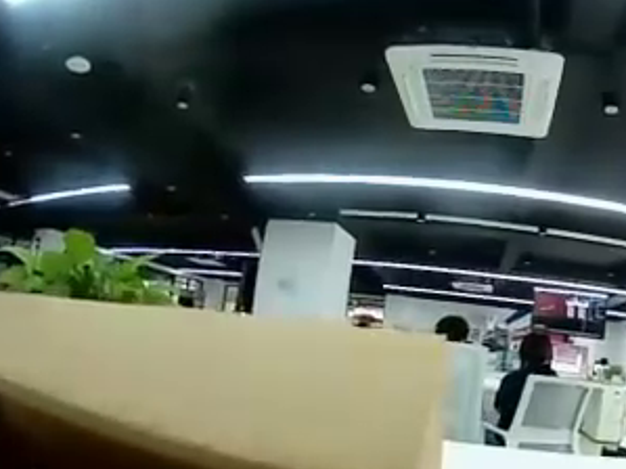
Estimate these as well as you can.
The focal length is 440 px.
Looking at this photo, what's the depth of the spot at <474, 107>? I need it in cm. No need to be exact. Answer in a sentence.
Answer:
The range from the camera to the spot at <474, 107> is 259 cm.
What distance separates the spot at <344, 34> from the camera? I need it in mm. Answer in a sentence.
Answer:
From the lens, the spot at <344, 34> is about 2425 mm away.
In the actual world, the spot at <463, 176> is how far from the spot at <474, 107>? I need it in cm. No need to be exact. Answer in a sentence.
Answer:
The 3D distance between the spot at <463, 176> and the spot at <474, 107> comes to 135 cm.
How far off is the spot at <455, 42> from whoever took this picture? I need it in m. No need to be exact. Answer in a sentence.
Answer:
The camera is separated from the spot at <455, 42> by 2.17 m.
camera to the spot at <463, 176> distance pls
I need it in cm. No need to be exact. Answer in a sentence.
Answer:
The distance from the camera to the spot at <463, 176> is 386 cm.
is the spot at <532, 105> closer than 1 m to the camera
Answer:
no
